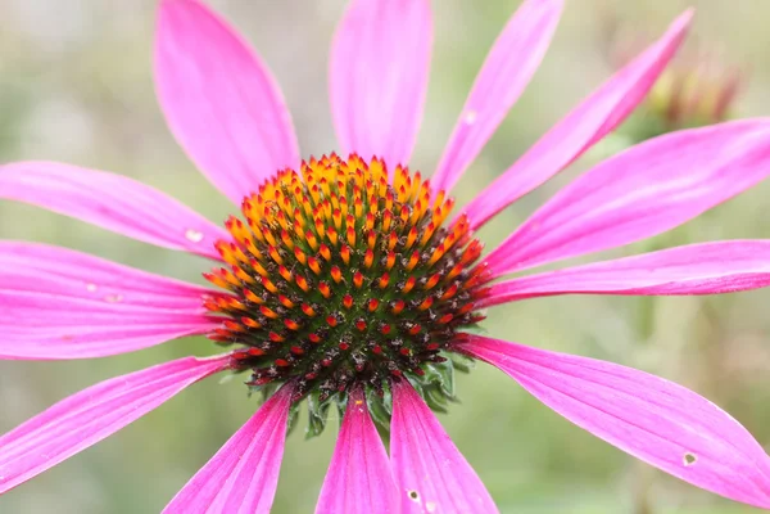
<question>What's the z-distance of the pink petal at (580, 127) from the camera?</question>
<answer>140 millimeters</answer>
<question>What distance separates the surface at (392, 260) from the camera?</question>
<answer>133 millimeters</answer>
<question>Distance between the surface at (665, 89) and the pink petal at (580, 127) please</question>
<answer>48 millimeters</answer>
<question>Work out how far the surface at (644, 121) is from the camera's viewpoint.</question>
<answer>183 millimeters</answer>
<question>Estimate the camera's range to the surface at (439, 287).</question>
<answer>134 millimeters</answer>
<question>What is the depth value of the surface at (665, 89)?</question>
<answer>183 millimeters</answer>
